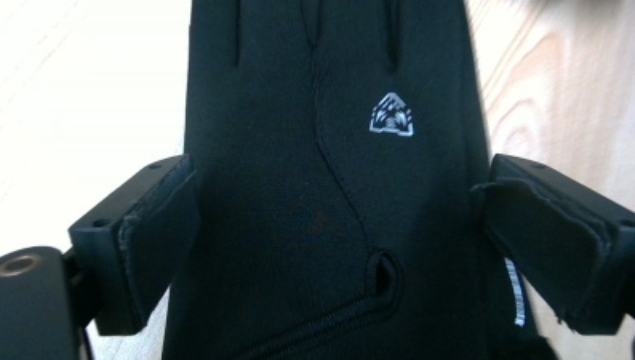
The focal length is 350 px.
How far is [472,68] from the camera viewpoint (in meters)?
0.136

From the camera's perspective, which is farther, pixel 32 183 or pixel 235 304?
pixel 32 183

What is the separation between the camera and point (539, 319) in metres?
0.103

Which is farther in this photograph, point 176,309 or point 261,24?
point 261,24

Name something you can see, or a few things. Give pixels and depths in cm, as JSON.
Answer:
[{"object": "small white logo", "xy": [391, 116], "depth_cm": 11.5}]

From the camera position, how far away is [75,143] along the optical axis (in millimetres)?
124

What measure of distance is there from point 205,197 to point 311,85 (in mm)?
51

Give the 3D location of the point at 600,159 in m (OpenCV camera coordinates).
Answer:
(0.111, -0.008, 0.135)

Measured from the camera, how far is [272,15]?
5.03 inches

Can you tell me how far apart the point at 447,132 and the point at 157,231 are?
91mm

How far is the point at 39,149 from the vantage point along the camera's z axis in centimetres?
12.2

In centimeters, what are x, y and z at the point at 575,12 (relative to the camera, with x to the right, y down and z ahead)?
(11.6, -7.6, 15.5)

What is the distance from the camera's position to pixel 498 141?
0.132 meters

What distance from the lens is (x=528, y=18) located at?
0.152 metres

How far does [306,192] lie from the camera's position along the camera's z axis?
0.346 ft

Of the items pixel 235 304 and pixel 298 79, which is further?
pixel 298 79

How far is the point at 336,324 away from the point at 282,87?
77 millimetres

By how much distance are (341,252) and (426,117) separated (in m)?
0.053
